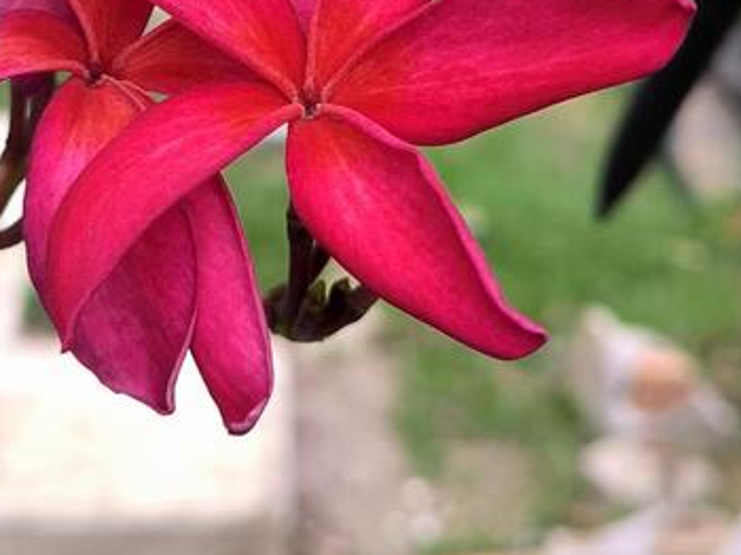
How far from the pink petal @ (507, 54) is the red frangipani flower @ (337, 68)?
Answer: 0.9 inches
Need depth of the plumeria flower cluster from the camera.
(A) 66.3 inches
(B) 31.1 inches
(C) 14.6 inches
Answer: C
